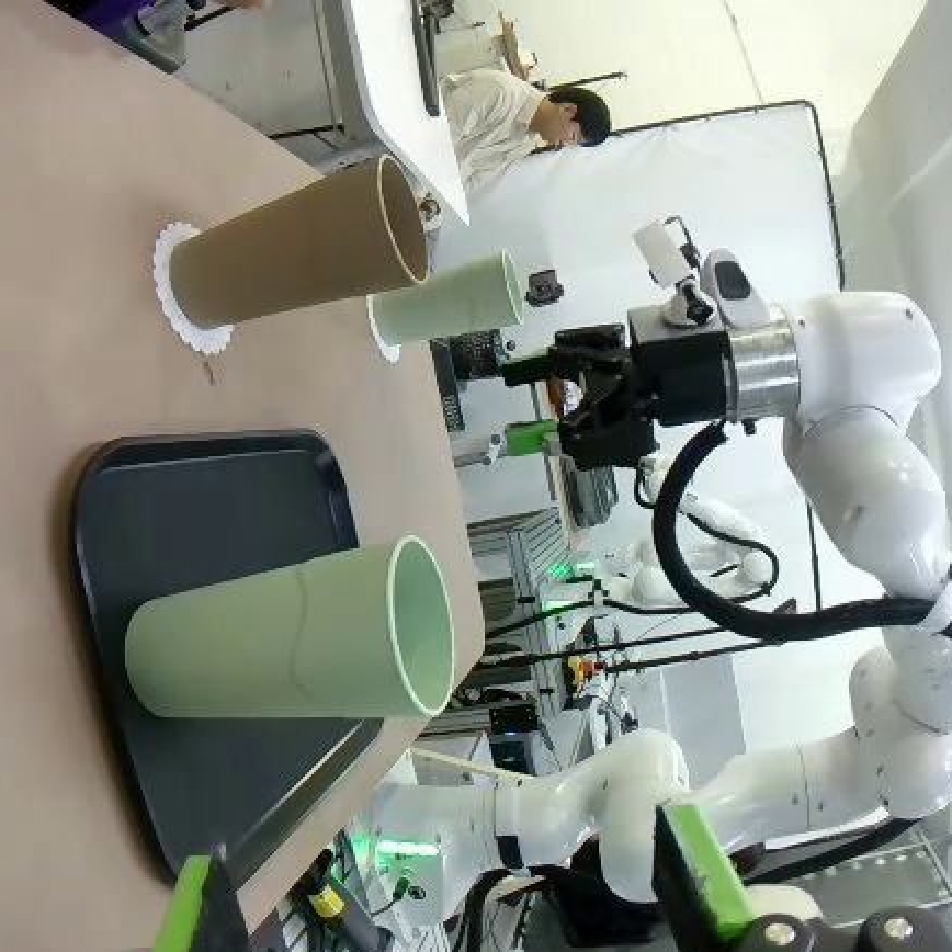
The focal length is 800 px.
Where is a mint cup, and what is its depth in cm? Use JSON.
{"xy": [286, 637], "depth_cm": 35.0}
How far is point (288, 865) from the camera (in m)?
0.497
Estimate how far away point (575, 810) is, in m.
0.901
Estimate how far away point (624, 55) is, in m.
3.380
